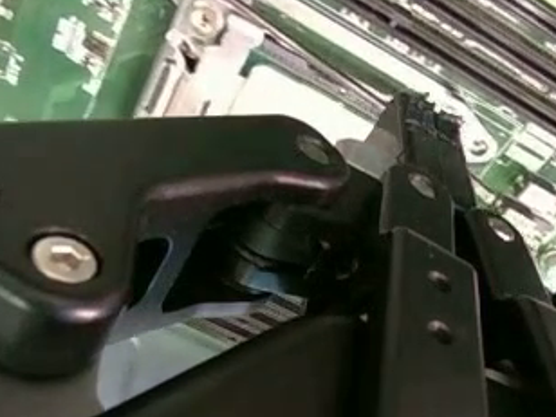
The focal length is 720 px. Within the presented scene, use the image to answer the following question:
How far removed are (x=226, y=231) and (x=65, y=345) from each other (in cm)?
4.4

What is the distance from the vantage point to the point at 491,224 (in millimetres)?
130

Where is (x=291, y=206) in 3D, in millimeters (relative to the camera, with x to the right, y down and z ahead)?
(2, 0, 114)

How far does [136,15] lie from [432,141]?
9.4cm

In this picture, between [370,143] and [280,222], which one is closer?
[280,222]

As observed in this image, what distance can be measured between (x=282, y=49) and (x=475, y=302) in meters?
0.115

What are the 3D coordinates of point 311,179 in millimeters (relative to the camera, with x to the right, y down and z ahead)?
(5, -4, 113)

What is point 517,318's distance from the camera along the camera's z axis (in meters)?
0.103

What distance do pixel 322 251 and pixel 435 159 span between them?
4.0 cm

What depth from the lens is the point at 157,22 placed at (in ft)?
0.658

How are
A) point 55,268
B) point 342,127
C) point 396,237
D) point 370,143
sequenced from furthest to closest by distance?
point 342,127 > point 370,143 > point 396,237 > point 55,268

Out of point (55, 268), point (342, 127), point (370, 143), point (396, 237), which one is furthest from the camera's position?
point (342, 127)

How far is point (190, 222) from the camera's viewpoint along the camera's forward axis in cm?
10.2

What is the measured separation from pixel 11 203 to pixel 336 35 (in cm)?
12.8

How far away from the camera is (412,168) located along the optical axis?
12.9 cm

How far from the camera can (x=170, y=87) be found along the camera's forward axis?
20.4 cm

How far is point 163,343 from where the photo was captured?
0.271 m

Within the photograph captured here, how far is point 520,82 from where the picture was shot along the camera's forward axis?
0.191 m

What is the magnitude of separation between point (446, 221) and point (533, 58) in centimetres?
8.7

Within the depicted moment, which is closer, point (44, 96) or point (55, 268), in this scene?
point (55, 268)

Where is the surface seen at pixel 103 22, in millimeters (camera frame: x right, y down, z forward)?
(-46, -50, 203)

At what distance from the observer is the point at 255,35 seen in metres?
0.190
